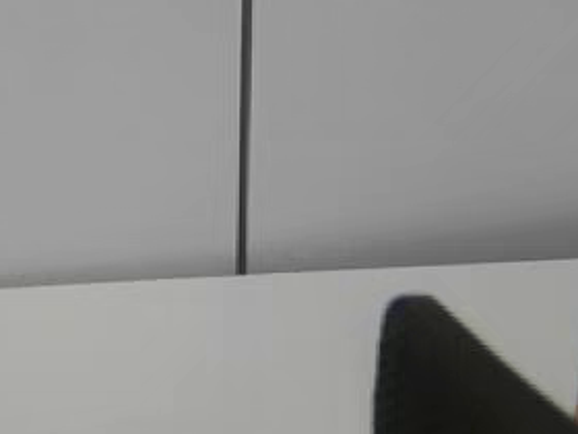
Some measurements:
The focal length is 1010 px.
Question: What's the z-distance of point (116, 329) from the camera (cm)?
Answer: 54.7

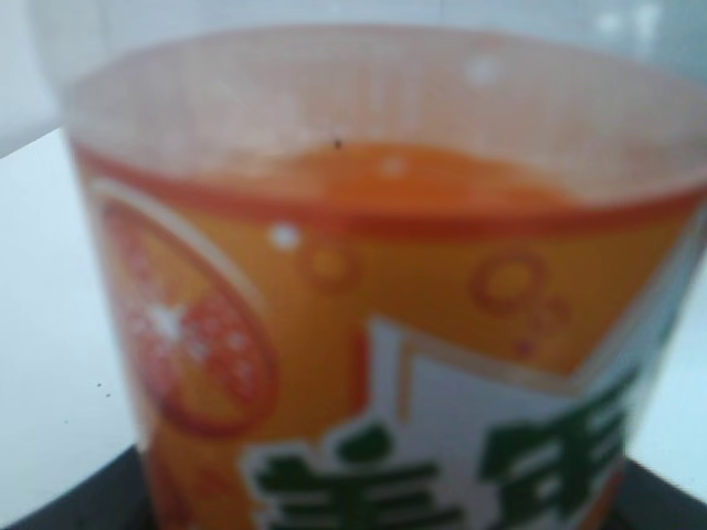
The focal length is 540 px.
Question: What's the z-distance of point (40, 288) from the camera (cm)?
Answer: 28.7

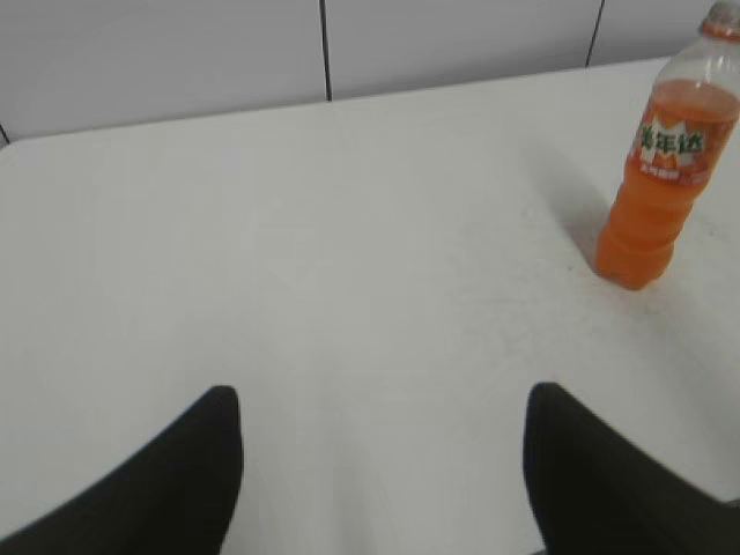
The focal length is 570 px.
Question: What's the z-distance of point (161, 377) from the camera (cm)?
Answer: 42.5

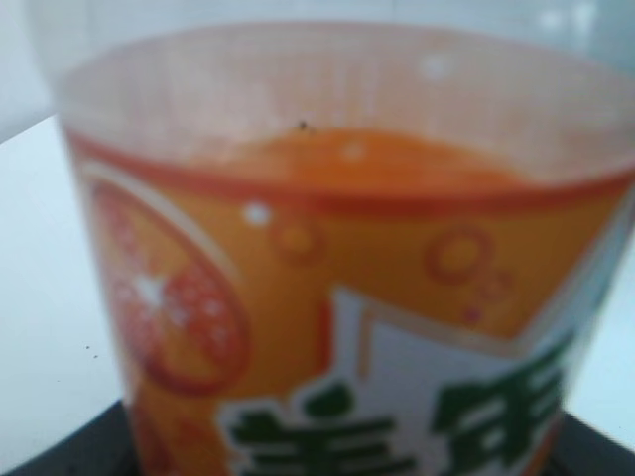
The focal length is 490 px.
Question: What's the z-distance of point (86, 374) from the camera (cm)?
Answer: 21.4

